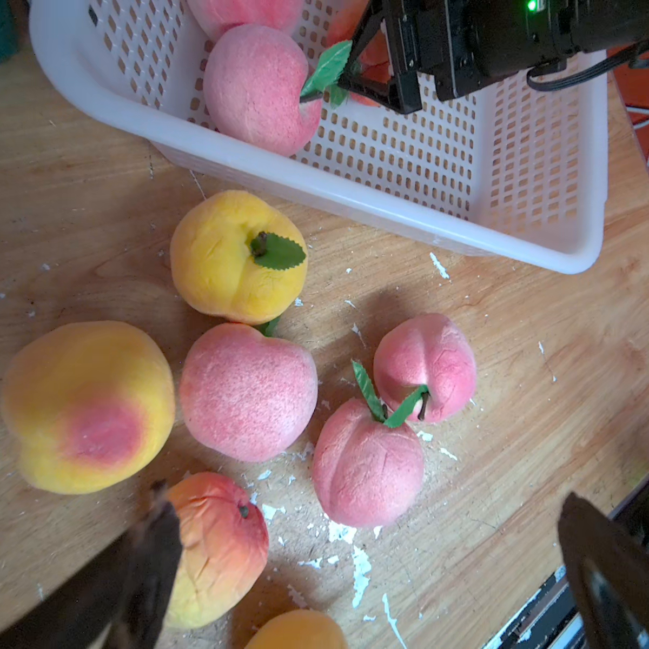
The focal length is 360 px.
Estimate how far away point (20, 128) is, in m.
0.23
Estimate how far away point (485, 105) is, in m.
0.38
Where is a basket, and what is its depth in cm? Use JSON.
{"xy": [479, 174], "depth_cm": 36.3}
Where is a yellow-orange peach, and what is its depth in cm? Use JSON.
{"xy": [87, 384], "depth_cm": 16.5}
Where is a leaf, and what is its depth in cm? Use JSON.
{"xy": [364, 382], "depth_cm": 24.1}
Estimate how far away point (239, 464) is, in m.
0.25
